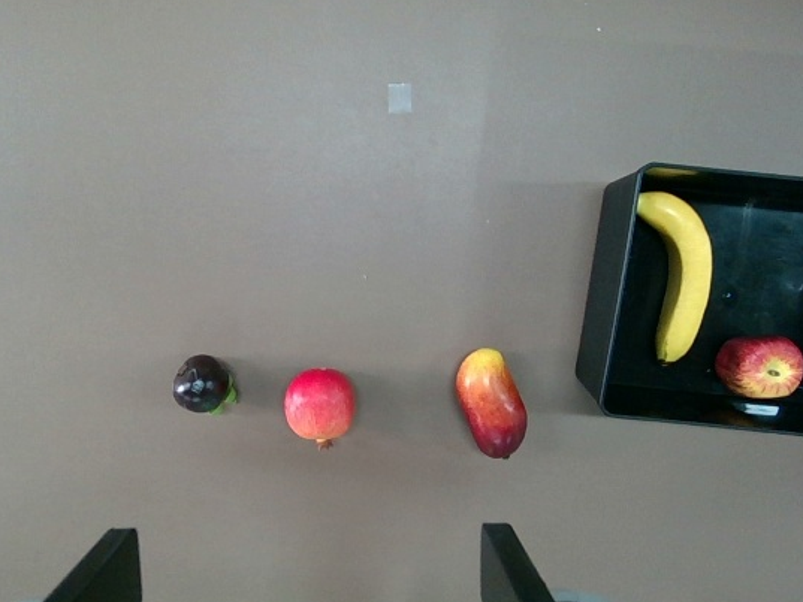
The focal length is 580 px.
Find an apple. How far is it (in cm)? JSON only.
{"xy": [761, 366], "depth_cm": 58.1}
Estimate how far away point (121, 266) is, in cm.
65.0
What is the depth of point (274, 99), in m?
0.614
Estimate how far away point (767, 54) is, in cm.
59.3
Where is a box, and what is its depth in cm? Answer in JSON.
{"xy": [761, 220], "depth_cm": 62.0}
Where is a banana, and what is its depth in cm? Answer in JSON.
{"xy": [672, 217], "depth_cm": 58.1}
